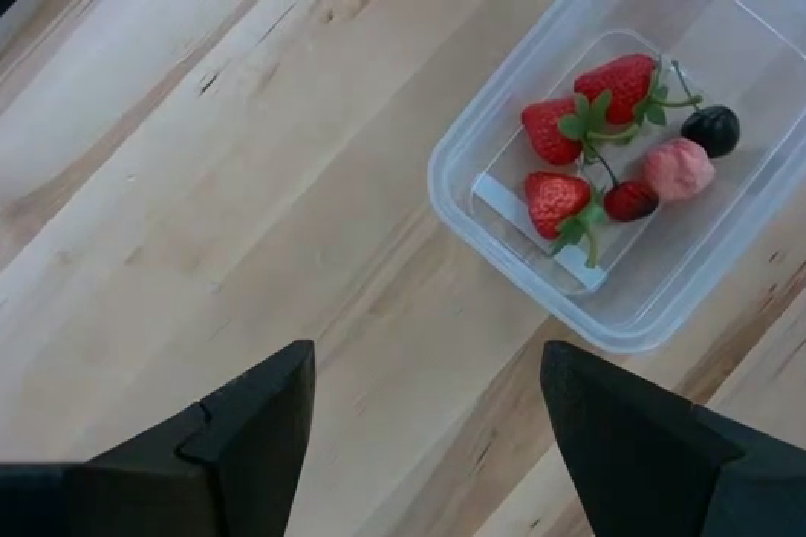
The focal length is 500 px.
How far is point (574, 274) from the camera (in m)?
0.25
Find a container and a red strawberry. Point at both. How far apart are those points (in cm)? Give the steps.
Container: at (773, 54), depth: about 24.3 cm
Red strawberry: at (554, 146), depth: about 23.8 cm
Difference across the image: about 12.1 cm
Depth difference = 24.3 - 23.8 = 0.5 cm
Distance = sqrt(difference across the image^2 + depth difference^2) = sqrt(12.1^2 + 0.5^2) = 12.1 cm
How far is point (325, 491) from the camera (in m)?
0.25
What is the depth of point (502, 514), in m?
0.25
